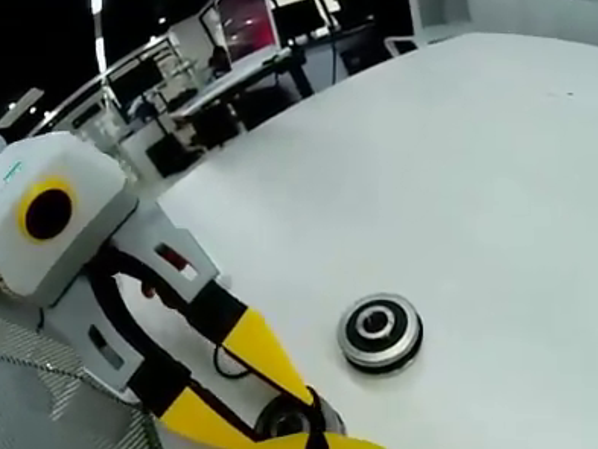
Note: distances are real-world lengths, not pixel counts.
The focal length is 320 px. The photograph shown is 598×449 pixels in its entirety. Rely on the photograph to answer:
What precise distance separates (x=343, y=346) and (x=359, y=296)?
0.049 metres

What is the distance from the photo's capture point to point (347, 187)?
294 millimetres

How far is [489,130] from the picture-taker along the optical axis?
28.8 centimetres

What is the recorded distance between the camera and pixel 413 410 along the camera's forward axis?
0.405 ft

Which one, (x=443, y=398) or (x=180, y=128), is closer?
(x=443, y=398)

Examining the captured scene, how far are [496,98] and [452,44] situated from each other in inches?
19.86

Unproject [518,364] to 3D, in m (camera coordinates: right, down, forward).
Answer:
(0.105, 0.063, 0.117)

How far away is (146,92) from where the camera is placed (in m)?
2.879

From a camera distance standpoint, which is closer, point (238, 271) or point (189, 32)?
point (238, 271)

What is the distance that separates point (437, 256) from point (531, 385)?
102 millimetres

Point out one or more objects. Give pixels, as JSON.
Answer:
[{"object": "black rubber ring", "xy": [344, 334]}]

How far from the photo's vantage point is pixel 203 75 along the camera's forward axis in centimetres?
403.3

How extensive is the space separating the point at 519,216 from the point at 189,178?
486 millimetres

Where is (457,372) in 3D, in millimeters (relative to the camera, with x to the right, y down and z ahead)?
(76, 69, 129)

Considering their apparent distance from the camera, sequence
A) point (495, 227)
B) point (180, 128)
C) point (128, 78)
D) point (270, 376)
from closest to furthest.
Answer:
point (270, 376) → point (495, 227) → point (128, 78) → point (180, 128)

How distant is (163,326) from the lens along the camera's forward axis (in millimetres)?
246

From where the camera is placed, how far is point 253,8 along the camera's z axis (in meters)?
0.591

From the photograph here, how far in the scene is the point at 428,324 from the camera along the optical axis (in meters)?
0.156
